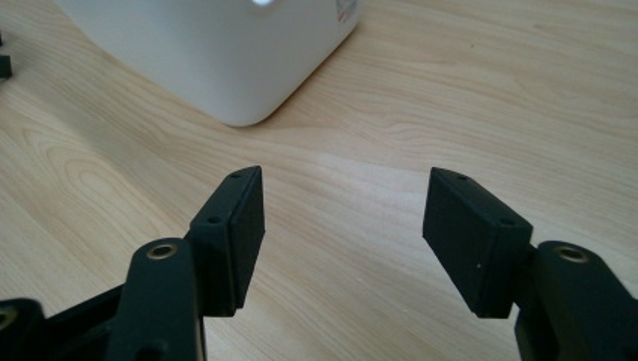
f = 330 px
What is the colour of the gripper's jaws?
Black
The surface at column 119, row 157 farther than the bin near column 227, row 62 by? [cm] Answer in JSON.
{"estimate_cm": 7.5}
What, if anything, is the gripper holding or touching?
It is holding nothing.
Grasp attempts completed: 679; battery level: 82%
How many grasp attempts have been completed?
679 grasp attempts
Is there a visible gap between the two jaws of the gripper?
Yes, the two jaws are visibly apart.
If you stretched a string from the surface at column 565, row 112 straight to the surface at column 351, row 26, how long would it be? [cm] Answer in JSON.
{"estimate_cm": 17.1}
